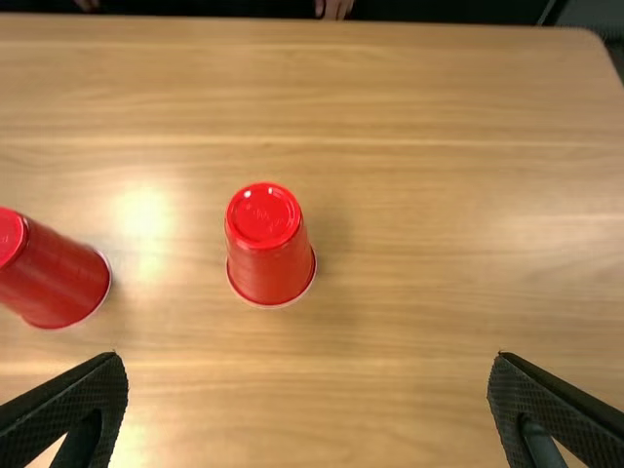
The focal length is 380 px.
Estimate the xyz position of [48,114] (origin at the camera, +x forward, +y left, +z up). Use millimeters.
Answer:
(493, 339, 160)

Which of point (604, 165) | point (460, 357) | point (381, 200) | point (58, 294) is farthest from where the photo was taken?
point (604, 165)

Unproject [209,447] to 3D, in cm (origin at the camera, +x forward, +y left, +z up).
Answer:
(33.7, 8.7, -19.0)

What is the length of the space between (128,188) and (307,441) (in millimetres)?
341

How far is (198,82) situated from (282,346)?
0.378 metres

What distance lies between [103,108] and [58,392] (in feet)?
1.714

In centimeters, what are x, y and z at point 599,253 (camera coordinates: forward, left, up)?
(42.9, -33.7, -2.1)

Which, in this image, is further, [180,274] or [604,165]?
[604,165]

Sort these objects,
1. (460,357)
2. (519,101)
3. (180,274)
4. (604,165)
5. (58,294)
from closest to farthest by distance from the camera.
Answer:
1. (58,294)
2. (460,357)
3. (180,274)
4. (604,165)
5. (519,101)

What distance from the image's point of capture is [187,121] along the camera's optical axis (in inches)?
19.49

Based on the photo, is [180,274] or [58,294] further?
[180,274]

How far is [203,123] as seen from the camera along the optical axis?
49.4 cm

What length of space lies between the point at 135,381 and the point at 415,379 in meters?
0.270

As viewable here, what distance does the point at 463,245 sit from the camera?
43.0 centimetres

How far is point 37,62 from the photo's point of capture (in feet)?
1.747

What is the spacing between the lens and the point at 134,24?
57.2cm

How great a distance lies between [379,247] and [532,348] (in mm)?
186

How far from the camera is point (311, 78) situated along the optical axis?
1.750 feet

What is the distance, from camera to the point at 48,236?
326 millimetres

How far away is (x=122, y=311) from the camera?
1.268 ft

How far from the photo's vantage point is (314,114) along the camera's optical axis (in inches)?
19.89

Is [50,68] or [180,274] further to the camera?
[50,68]

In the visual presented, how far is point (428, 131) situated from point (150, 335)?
0.416 m
